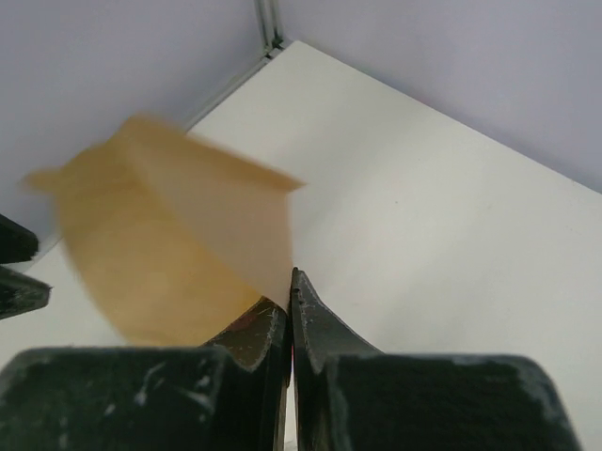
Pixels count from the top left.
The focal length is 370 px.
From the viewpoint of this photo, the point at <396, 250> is 461 millimetres away.
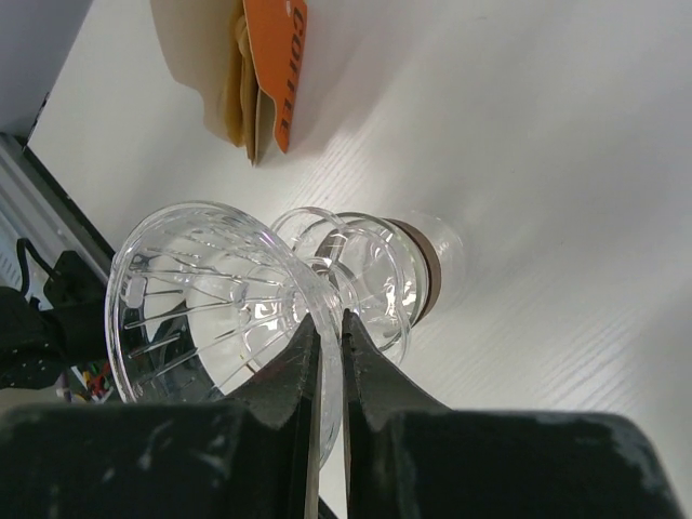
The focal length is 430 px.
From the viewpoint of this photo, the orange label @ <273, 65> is 296 millimetres away.
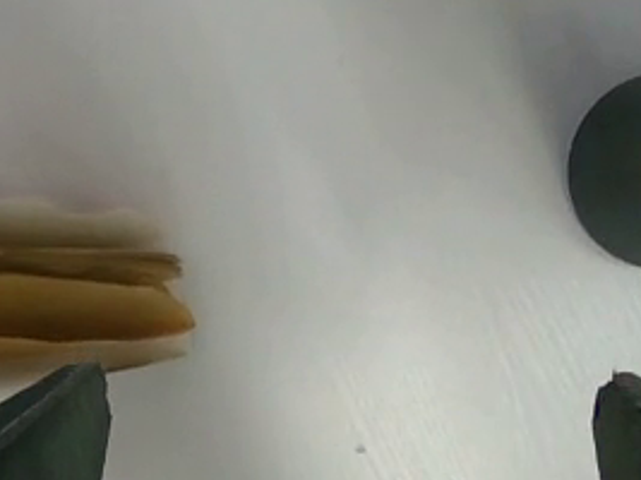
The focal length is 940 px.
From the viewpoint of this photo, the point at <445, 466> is 433 millimetres away.
